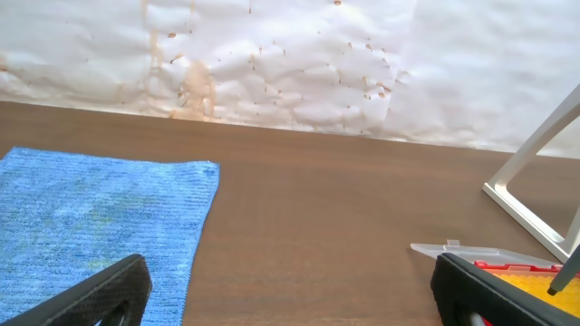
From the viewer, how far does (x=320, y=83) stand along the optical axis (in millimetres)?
586

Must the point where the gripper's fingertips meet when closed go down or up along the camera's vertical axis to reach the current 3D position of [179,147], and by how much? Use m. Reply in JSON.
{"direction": "up", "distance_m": 0.064}

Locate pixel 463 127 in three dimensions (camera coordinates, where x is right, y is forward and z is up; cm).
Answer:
(39.9, 64.9, 8.2)

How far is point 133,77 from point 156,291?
44.6 cm

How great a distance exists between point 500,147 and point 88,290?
2.688 ft

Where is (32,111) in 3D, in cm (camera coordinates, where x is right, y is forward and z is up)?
(-46.9, 54.2, 9.7)

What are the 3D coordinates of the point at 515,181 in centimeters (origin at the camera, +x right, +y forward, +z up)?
(43.8, 55.2, -3.3)

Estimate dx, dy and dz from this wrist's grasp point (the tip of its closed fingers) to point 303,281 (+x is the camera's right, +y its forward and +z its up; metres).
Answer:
(0.019, 0.200, -0.083)

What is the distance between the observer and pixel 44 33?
0.518 metres

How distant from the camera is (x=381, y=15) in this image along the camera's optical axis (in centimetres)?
53.5

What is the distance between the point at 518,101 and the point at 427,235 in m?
0.462

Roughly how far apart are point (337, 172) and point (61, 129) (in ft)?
1.573

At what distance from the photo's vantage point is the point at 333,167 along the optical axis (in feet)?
1.665

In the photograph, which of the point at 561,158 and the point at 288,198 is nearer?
the point at 288,198

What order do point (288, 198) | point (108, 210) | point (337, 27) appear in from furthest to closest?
1. point (337, 27)
2. point (288, 198)
3. point (108, 210)

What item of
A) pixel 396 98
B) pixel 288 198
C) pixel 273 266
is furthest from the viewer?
pixel 396 98

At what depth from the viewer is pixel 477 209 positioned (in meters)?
0.451

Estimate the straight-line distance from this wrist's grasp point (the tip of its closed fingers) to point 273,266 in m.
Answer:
0.223

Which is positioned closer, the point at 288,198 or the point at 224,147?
the point at 288,198

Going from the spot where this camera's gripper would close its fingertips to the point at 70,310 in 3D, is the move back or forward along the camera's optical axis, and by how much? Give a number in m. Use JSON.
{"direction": "back", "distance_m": 0.028}

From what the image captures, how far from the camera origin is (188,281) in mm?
276

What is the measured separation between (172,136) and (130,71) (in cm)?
15.7

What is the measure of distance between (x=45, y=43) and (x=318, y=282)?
61.8 centimetres

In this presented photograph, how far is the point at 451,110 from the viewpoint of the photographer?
24.72 inches

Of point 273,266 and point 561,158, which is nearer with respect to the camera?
point 273,266

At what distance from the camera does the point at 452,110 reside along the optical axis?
2.064 feet

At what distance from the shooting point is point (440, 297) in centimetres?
8.7
